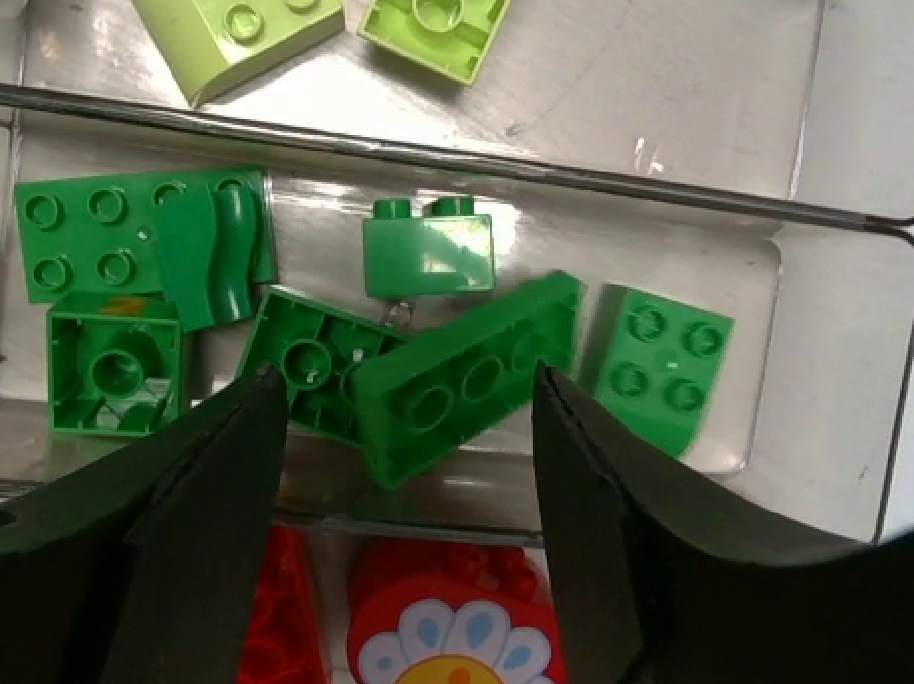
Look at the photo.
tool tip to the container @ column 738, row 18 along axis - 124 millimeters
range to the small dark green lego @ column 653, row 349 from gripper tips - 85 millimeters
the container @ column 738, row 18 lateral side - right
